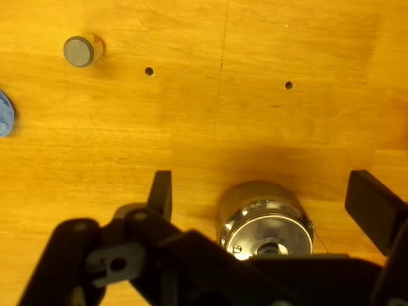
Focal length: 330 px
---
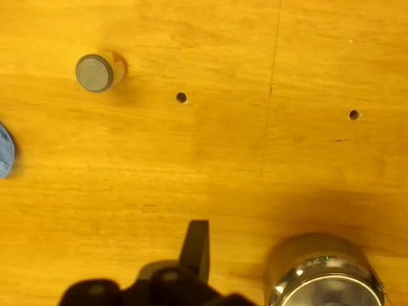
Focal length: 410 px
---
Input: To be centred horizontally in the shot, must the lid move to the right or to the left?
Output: Right.
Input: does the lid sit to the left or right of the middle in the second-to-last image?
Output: Left.
